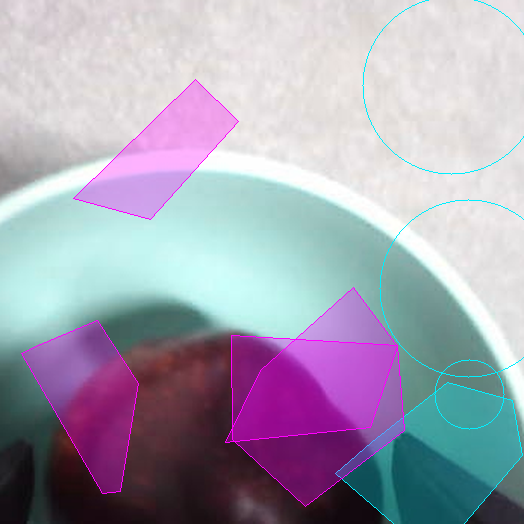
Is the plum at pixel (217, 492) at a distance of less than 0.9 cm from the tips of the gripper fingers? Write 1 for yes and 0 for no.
0
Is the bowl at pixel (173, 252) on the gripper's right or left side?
left
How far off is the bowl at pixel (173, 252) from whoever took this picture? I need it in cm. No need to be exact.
15
